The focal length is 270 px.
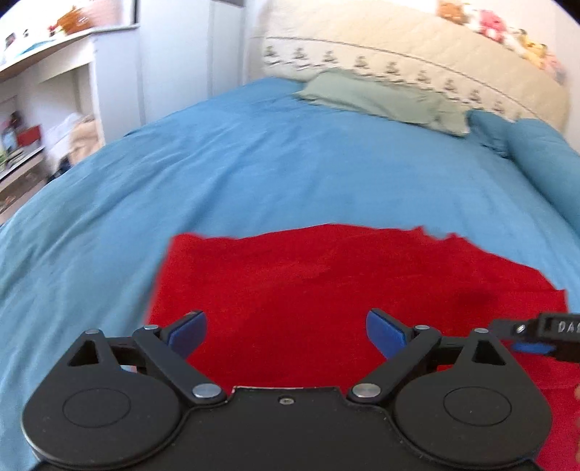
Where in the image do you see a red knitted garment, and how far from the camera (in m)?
(326, 283), 0.236 m

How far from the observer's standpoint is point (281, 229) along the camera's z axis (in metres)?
0.295

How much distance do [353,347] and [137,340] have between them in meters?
0.154

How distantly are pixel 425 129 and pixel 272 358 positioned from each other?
927mm

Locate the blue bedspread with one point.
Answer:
[217, 174]

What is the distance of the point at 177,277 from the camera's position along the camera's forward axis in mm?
224

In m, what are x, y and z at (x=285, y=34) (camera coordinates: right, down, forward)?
(-0.029, -1.120, 1.071)

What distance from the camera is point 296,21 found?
3.331 feet

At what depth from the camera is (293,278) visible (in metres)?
0.235

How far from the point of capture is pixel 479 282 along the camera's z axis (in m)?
0.252

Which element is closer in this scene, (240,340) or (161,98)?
(240,340)

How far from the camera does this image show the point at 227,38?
107.0cm

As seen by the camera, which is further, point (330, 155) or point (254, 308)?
point (330, 155)

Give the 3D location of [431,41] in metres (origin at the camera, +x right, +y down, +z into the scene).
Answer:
(0.685, -1.028, 0.888)

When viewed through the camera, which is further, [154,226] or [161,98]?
[161,98]

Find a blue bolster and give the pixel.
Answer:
(543,162)

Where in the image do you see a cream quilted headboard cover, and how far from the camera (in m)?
(417, 46), 0.927 m

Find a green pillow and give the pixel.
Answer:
(380, 98)

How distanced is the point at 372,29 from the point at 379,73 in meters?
0.245

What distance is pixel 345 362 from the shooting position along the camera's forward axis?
18.0 cm

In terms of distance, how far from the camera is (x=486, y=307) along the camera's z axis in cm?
22.6

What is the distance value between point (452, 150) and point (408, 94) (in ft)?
1.104
